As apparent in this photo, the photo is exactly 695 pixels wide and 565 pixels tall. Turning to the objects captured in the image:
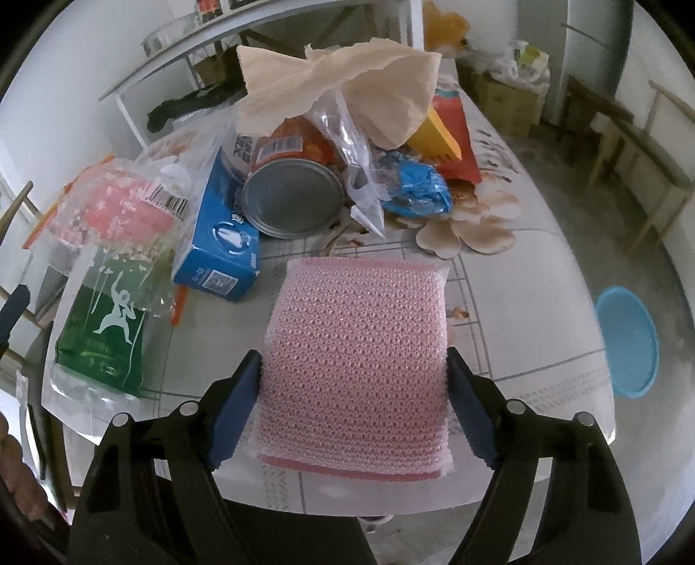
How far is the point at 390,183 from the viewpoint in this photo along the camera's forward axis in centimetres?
14.4

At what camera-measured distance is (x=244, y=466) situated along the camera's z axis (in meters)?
0.11

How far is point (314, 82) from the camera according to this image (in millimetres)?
72

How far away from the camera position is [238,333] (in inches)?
5.98

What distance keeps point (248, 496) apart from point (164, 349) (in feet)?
0.38

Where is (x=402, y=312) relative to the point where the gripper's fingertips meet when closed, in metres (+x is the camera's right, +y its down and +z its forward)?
(0.020, -0.026, -0.018)

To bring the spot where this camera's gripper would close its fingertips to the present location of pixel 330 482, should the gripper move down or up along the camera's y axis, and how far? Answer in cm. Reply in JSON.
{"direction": "down", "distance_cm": 5.8}

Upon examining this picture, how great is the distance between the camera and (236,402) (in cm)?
7.8

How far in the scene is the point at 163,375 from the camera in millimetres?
141

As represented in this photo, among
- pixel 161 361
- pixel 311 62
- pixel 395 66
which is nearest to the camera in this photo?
pixel 395 66

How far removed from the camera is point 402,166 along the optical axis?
0.15 metres

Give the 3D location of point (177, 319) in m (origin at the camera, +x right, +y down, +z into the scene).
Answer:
(-0.124, 0.023, 0.158)

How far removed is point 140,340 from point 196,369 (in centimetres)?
4.5

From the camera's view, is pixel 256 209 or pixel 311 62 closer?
pixel 311 62

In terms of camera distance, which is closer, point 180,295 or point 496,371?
point 496,371

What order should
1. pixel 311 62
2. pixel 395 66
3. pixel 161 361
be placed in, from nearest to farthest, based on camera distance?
pixel 395 66 < pixel 311 62 < pixel 161 361

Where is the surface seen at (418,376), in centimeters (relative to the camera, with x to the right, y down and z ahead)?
(2.5, 3.5, 9.7)

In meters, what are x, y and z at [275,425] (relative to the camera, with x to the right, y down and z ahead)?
(-0.032, 0.056, 0.094)

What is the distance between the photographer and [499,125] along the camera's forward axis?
1048 millimetres

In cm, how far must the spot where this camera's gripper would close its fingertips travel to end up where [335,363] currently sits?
2.9

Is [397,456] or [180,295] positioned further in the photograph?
[180,295]

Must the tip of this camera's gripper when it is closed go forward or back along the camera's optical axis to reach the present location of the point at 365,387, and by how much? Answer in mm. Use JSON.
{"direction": "back", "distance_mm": 33}

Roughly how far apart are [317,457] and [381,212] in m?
0.14

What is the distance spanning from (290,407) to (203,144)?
0.42m

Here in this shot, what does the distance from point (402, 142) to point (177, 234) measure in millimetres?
152

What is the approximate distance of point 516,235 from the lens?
0.16 meters

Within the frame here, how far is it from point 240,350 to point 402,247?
11.9 cm
